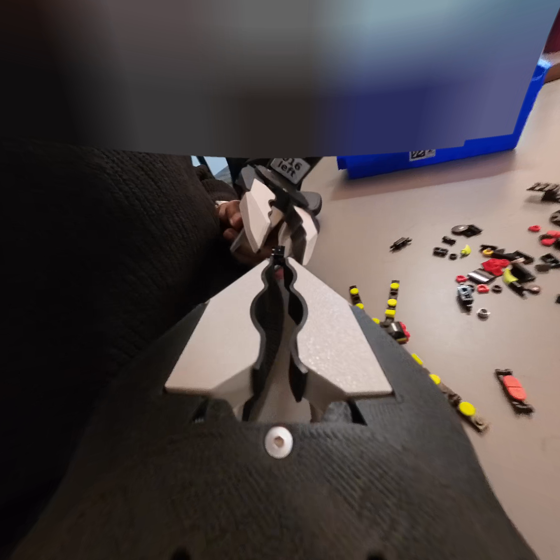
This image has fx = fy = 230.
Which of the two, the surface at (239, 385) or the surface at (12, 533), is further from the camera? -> the surface at (12, 533)
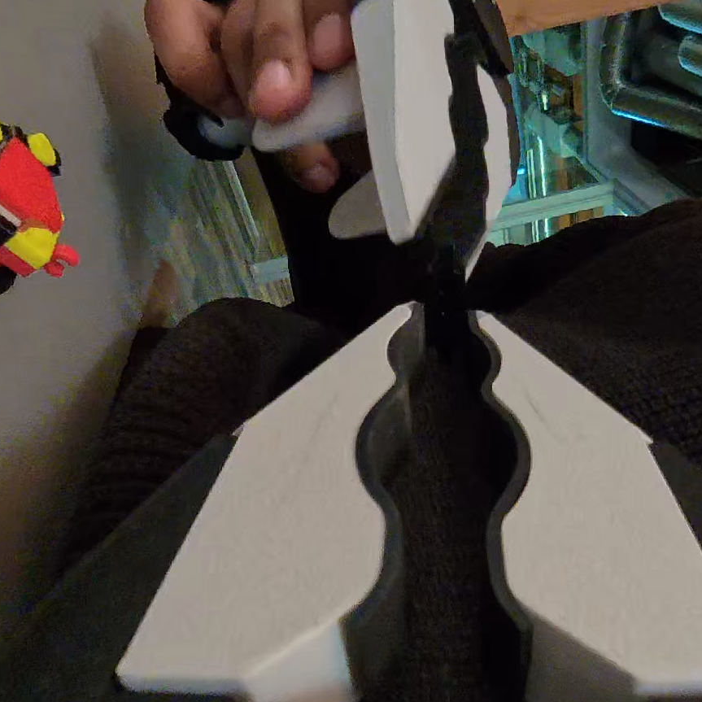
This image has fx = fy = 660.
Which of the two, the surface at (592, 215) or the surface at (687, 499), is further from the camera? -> the surface at (592, 215)
